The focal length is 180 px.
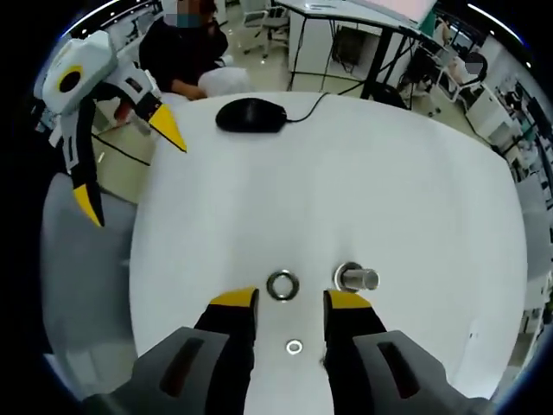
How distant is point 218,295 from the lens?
0.184 m

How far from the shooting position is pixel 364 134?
0.255 meters

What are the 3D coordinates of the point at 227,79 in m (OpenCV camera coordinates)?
(-0.240, -0.572, 0.618)

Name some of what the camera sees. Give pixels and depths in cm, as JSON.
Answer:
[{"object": "small washer", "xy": [294, 348], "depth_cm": 16.4}, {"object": "large washer", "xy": [282, 284], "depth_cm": 18.9}]

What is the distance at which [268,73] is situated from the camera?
1.429 meters

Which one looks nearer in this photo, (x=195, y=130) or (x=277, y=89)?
(x=195, y=130)

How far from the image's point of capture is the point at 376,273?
128mm

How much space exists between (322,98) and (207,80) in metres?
0.676

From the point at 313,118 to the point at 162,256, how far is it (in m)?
0.296

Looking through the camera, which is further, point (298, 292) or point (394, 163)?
point (394, 163)

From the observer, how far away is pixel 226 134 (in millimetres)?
253

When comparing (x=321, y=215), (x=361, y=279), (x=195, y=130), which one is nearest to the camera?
(x=361, y=279)

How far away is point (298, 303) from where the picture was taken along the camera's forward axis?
18.2cm

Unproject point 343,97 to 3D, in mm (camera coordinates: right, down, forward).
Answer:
(114, -215, 284)

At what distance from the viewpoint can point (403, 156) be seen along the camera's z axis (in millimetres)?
245

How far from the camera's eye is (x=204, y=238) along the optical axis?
0.204m

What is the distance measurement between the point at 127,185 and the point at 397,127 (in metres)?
1.133

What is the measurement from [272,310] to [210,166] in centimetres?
20.0
